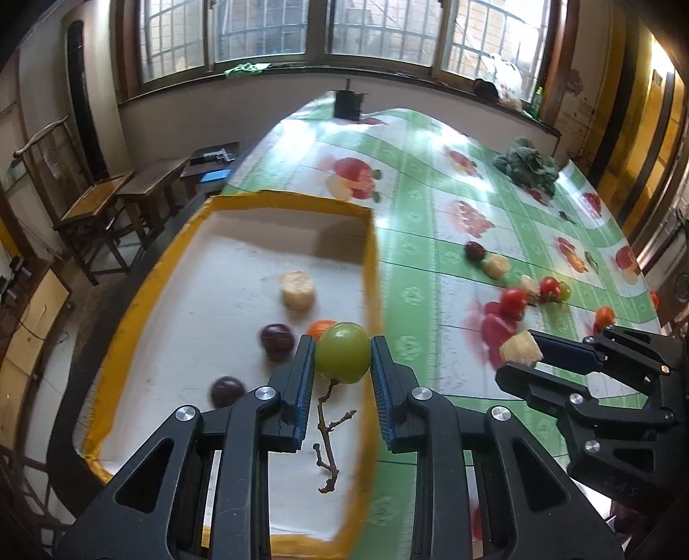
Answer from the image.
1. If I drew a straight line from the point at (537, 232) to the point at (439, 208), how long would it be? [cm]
It's about 19.1 centimetres.
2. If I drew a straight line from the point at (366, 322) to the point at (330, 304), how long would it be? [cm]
It's about 3.6 centimetres.
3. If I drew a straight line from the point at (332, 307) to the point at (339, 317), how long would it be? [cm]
It's about 1.2 centimetres.
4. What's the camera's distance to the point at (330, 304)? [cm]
Somewhere near 23.5 centimetres.
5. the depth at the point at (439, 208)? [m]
The depth is 0.359 metres.
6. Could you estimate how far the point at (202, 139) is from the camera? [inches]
49.4 inches, roughly.
